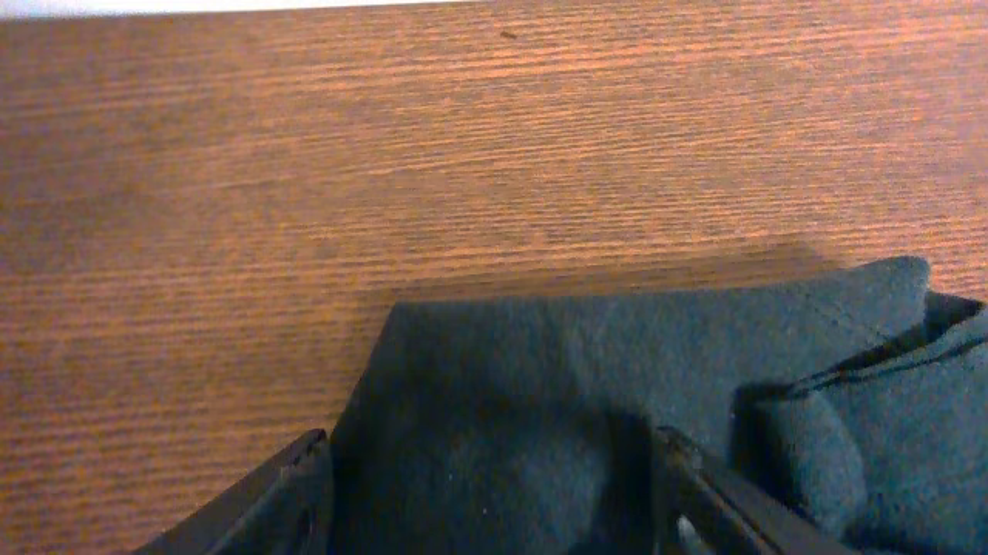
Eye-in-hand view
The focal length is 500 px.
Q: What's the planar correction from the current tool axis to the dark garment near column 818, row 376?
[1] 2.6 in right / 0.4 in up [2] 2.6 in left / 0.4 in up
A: 1
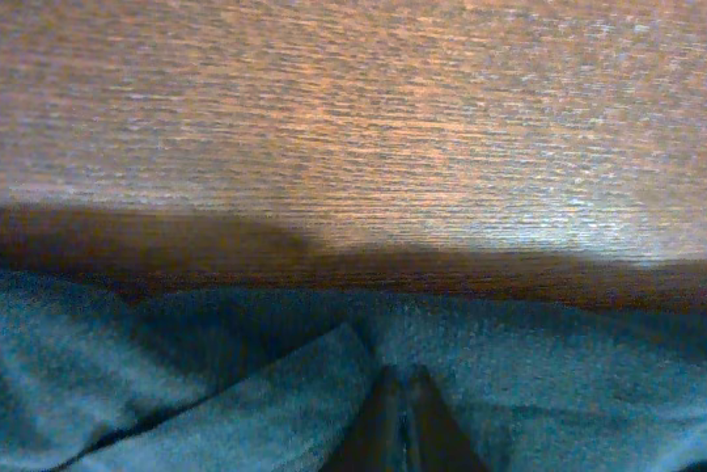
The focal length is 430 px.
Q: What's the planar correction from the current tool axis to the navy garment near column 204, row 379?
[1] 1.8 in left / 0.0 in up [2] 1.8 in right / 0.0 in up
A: 1
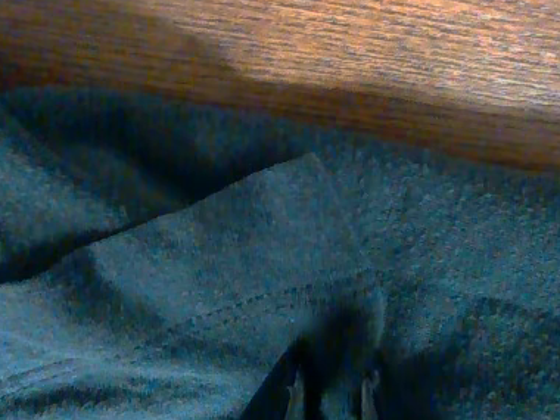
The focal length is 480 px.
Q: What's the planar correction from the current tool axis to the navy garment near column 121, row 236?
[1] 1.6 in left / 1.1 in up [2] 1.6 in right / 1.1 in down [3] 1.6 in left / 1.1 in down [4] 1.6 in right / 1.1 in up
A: 1
